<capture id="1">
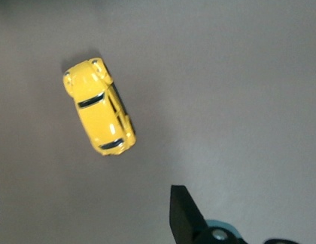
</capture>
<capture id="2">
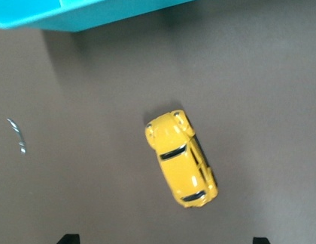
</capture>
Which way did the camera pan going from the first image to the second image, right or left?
left

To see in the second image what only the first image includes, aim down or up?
down

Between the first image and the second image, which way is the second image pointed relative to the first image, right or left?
left

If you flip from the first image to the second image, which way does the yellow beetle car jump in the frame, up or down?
down

